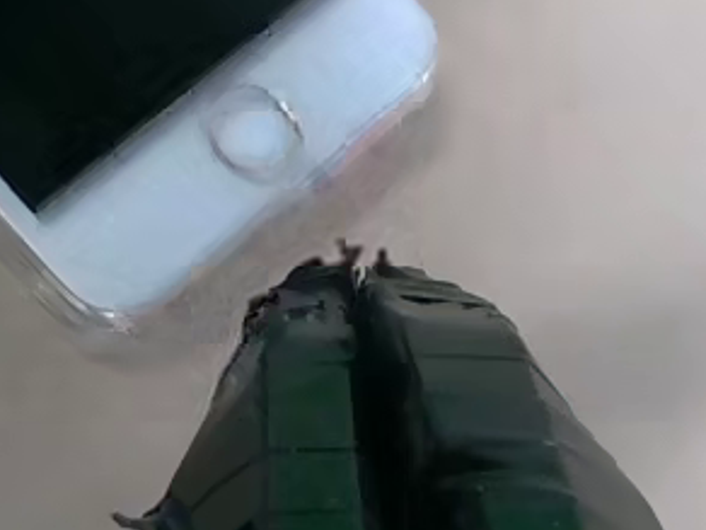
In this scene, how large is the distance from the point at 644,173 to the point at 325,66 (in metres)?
0.050

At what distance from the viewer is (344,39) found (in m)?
0.122

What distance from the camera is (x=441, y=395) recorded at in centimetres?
7.0

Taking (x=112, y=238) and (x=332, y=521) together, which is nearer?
(x=332, y=521)

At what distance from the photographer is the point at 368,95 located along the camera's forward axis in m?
0.122

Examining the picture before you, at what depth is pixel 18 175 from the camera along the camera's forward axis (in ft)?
0.357

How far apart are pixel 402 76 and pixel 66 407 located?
59 millimetres

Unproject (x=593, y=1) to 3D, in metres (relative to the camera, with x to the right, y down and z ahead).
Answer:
(0.035, -0.039, 0.144)

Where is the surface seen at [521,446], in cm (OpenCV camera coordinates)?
(1.1, 1.2, 6.7)

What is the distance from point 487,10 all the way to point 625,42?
22 mm

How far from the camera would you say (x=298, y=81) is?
0.120 m

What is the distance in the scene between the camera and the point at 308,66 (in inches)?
4.74

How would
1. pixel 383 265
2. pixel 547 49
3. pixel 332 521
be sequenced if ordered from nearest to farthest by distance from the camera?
pixel 332 521 < pixel 383 265 < pixel 547 49

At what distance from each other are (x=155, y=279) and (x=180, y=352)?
1.1cm

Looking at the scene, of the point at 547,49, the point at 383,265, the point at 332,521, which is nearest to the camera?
the point at 332,521

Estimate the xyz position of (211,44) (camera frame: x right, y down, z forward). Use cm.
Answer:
(-1.8, -2.8, 11.8)

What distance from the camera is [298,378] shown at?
73 millimetres

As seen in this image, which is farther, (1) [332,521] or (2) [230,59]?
(2) [230,59]

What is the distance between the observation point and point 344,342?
7.9 centimetres

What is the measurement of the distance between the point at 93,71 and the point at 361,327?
5.2 centimetres

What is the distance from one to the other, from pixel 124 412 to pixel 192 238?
0.074 feet

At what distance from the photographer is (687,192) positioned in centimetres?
14.1
